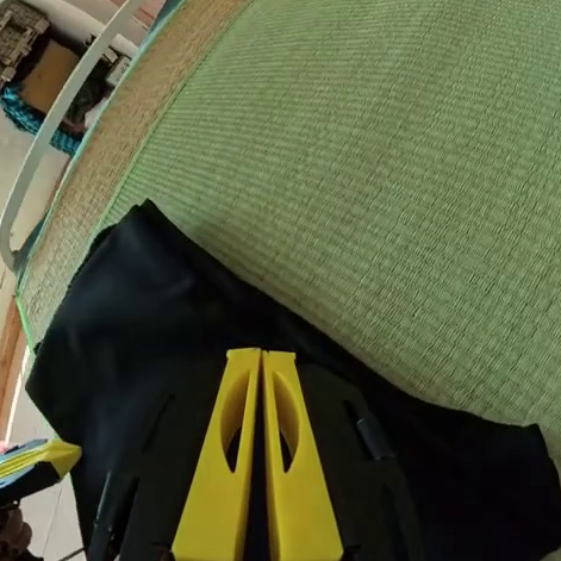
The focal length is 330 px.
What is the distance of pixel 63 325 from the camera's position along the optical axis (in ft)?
0.811

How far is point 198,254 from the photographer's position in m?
0.213

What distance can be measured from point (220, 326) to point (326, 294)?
0.206 ft

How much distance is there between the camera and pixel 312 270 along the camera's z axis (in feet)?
0.646

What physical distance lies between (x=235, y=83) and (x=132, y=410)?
1.031 feet

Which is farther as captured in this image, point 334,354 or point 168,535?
point 334,354

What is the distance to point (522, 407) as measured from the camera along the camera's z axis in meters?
0.117

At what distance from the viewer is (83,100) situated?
1490 mm

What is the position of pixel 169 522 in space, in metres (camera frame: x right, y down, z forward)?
(-0.022, 0.048, 0.053)

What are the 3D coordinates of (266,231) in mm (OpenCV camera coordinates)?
(-9, -33, 227)

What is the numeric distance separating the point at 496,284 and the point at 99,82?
77.76 inches

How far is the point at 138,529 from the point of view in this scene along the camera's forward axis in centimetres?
5.0

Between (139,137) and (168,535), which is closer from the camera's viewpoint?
(168,535)

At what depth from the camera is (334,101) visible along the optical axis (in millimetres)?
231

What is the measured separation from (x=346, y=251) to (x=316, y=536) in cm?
15.4

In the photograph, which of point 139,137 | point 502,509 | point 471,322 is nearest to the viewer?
point 502,509

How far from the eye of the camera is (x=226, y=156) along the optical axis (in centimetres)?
28.1

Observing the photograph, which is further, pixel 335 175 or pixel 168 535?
pixel 335 175

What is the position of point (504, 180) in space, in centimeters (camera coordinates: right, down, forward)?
(11.4, -5.7, 15.1)

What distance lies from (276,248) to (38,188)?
2.684 m

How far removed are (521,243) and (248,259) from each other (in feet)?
0.531

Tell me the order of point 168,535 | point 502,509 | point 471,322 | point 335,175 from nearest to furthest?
point 168,535 < point 502,509 < point 471,322 < point 335,175

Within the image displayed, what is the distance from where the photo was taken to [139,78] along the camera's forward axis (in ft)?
1.684
